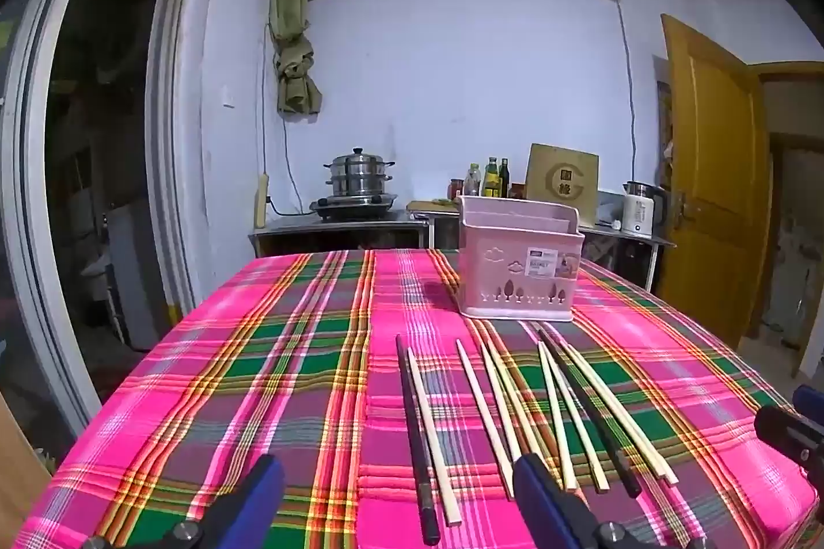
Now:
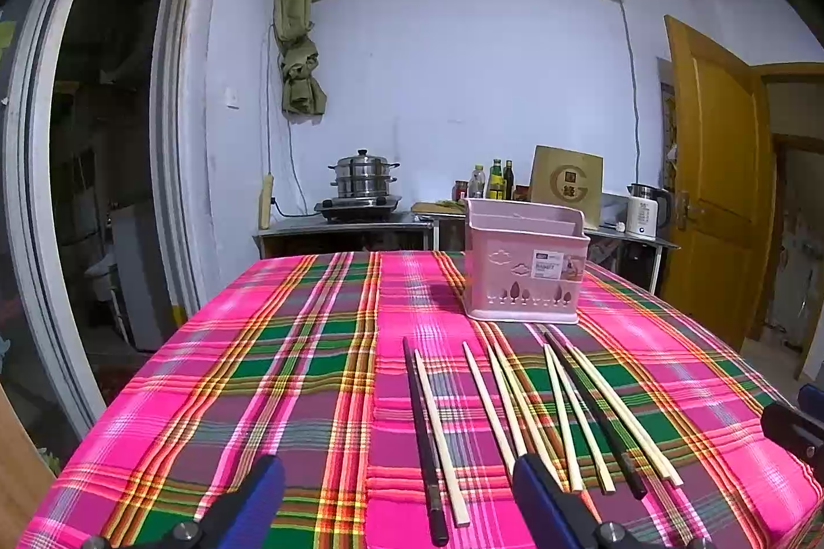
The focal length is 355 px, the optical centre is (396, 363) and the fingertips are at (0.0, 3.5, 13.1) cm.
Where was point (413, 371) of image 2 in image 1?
[406, 369]
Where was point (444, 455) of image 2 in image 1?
[436, 453]
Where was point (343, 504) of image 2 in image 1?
[334, 503]
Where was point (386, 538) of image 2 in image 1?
[378, 537]
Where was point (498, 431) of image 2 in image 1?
[491, 429]
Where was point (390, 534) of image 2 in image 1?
[382, 533]
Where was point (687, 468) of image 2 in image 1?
[682, 466]
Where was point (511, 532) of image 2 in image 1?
[503, 531]
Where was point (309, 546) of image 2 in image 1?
[300, 545]
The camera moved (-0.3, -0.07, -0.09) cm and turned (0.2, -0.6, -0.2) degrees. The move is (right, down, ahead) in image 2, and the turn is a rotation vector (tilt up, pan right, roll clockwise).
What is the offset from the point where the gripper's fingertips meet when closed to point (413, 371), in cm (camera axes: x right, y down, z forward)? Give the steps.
Same point in image 1: (406, 369)
Lens distortion: small
Corrected for the turn = (406, 369) rotated by (-0.2, 0.6, 0.2) degrees = (410, 370)
Parallax in x = 410 - 413 = -3 px, too small to triangulate
Depth by eye ≈ 30.8 cm
Right of the camera = (x - centre x) × depth / focal length = (413 - 396) × 30.8 / 355 = 1.5 cm
Down from the camera = (y - centre y) × depth / focal length = (371 - 363) × 30.8 / 355 = 0.7 cm
From the fingertips = (right, down, depth) - fingertips = (1.5, 0.7, 30.8) - (0.0, 3.5, 13.1) = (1.5, -2.8, 17.7) cm
Between the fingers? no
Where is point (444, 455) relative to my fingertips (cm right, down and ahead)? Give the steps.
Same point in image 1: (436, 453)
Lens distortion: small
Corrected for the turn = (436, 453) rotated by (-0.2, 0.6, 0.2) degrees = (439, 455)
Parallax in x = 439 - 444 = -5 px, too small to triangulate
Depth by eye ≈ 22.0 cm
Right of the camera ≈ 3.1 cm
Down from the camera ≈ 5.9 cm
From the fingertips = (right, down, depth) - fingertips = (3.1, 5.9, 22.0) - (0.0, 3.5, 13.1) = (3.1, 2.4, 8.9) cm
Between the fingers? no
